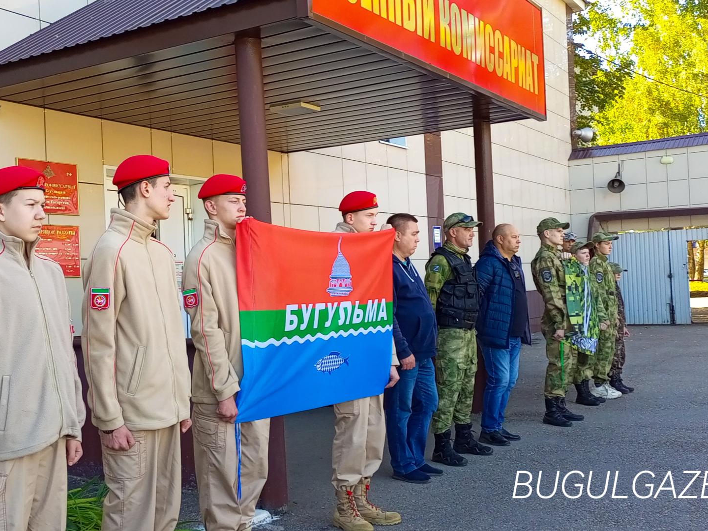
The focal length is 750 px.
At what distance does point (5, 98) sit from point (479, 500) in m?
4.61

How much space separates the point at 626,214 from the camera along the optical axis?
18.9 m

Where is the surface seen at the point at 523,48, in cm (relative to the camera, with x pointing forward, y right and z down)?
(806, 180, -230)

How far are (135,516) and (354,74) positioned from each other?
3.95 metres

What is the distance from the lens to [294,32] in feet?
16.1

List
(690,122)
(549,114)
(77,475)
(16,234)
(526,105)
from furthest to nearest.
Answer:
(690,122), (549,114), (526,105), (77,475), (16,234)

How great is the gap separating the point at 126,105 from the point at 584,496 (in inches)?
186

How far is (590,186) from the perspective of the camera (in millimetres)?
19330

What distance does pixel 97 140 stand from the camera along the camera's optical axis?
6.58 m

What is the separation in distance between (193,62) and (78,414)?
3087mm

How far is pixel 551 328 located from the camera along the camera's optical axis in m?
7.77

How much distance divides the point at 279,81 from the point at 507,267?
263cm

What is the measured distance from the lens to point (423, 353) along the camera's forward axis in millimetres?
5539

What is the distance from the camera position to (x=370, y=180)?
418 inches

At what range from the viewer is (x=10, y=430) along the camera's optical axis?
276cm

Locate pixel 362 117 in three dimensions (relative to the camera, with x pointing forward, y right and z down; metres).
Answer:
(7.64, 0.09, -1.51)

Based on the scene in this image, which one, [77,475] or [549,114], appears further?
[549,114]

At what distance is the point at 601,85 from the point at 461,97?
2891 cm

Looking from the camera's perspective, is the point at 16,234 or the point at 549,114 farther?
the point at 549,114

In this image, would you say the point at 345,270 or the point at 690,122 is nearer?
the point at 345,270

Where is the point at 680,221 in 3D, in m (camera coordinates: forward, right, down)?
(18.59, 7.92, -1.08)

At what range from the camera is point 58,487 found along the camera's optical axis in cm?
299

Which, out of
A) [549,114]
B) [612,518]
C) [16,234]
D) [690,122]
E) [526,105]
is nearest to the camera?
[16,234]
